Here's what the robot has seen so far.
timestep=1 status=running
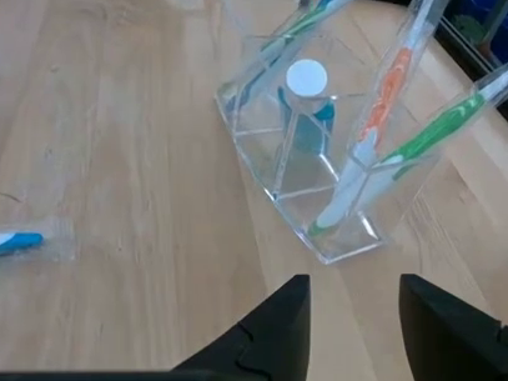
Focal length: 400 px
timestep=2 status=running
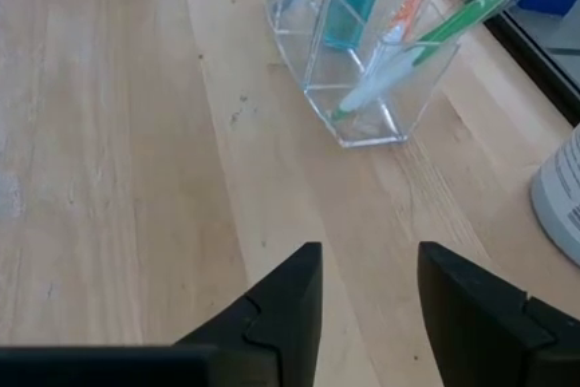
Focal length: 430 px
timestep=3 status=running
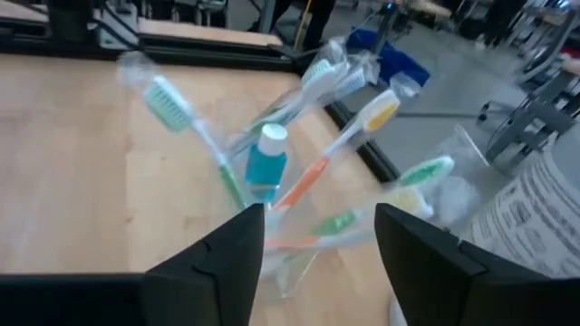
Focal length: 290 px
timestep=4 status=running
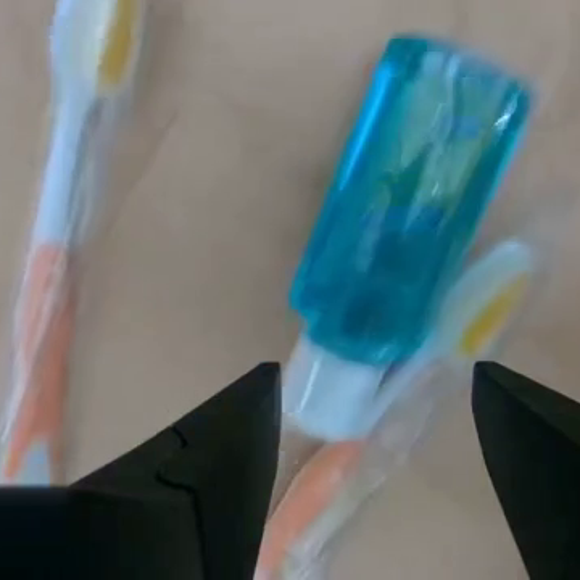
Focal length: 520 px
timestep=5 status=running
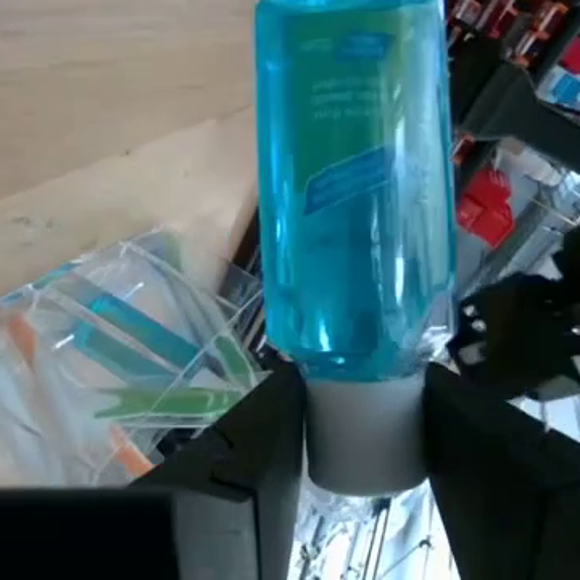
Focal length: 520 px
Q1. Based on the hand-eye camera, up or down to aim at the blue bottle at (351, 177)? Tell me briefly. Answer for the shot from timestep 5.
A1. Up, in the image.

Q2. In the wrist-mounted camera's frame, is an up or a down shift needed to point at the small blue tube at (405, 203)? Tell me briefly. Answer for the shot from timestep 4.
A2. Camera frame says up.

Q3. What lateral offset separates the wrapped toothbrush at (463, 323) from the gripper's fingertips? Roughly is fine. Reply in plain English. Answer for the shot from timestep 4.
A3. Roughly 3 centimeters to the right for the wrapped toothbrush at (463, 323).

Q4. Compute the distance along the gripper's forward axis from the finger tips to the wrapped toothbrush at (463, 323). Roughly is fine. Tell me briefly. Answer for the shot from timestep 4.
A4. It's 4 centimeters.

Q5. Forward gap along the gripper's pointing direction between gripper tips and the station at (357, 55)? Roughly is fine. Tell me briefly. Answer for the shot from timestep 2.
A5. Approx. 27 centimeters.

